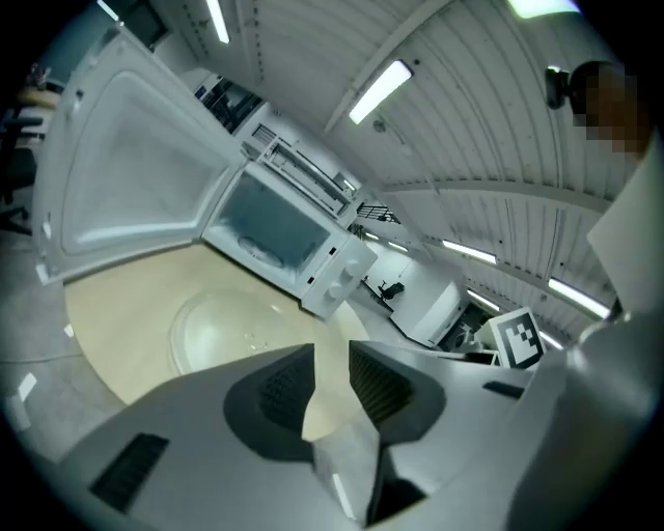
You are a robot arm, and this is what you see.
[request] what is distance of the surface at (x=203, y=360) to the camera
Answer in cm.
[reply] 15.5 cm
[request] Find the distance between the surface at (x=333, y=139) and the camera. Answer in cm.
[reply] 289.8 cm
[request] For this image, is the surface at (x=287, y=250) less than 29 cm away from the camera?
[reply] no
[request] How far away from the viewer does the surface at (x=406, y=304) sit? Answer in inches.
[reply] 192.8 in
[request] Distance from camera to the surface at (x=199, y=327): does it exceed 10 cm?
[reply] yes
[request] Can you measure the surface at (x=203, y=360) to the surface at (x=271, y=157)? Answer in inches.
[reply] 128.0 in
